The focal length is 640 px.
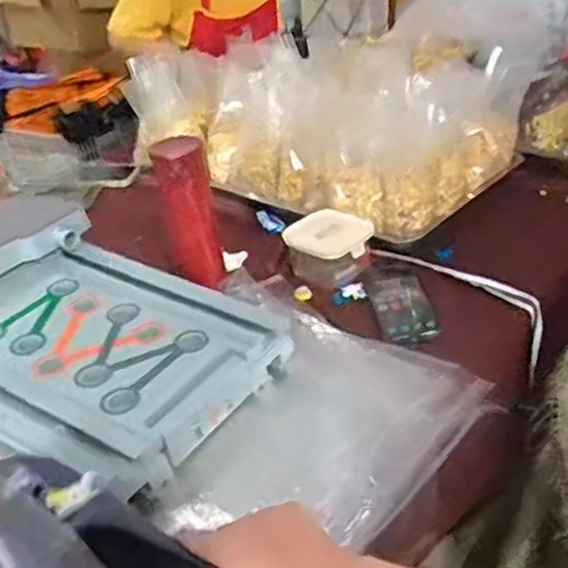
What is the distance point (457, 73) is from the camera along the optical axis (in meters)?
1.068

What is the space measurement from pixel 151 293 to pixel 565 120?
38.43 inches

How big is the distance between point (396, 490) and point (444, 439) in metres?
0.073

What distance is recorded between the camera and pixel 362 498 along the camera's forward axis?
1.820ft

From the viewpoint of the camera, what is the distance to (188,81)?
1350 mm

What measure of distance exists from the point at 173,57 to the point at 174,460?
916 millimetres

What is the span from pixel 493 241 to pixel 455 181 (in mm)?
201

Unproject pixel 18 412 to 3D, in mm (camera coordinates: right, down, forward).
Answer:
(-268, 132, 677)

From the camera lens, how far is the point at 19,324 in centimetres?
80.3

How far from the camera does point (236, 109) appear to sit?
118.8cm

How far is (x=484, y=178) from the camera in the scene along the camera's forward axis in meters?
1.099

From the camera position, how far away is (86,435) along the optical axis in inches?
25.23

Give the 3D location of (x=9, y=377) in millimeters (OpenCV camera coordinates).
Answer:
(-295, 103, 724)

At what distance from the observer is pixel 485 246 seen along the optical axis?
1171 millimetres

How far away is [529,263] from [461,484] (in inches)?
17.21

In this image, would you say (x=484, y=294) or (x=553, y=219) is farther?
(x=553, y=219)

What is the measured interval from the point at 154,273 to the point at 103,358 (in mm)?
177

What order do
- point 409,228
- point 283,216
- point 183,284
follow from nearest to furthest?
point 183,284 → point 409,228 → point 283,216

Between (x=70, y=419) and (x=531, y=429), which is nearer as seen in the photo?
(x=70, y=419)

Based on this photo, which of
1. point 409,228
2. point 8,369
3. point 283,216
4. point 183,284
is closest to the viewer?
point 8,369

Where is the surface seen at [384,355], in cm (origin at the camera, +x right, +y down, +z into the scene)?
(11.5, 8.1, 72.1)

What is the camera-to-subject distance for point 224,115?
1.215m

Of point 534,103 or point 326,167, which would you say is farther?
point 534,103
